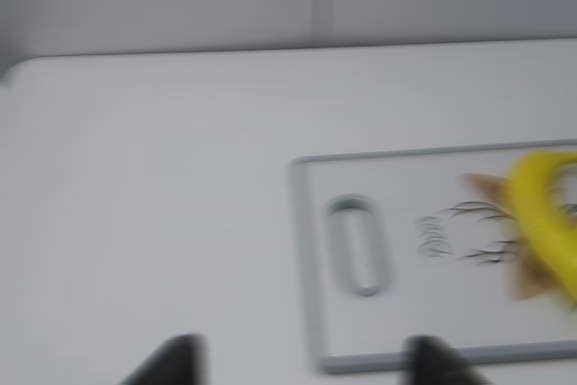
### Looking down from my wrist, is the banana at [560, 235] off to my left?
No

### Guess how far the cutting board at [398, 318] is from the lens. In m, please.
0.402 m

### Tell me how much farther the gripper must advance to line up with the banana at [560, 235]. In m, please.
0.278 m

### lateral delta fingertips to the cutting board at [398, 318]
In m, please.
Right: 0.076 m

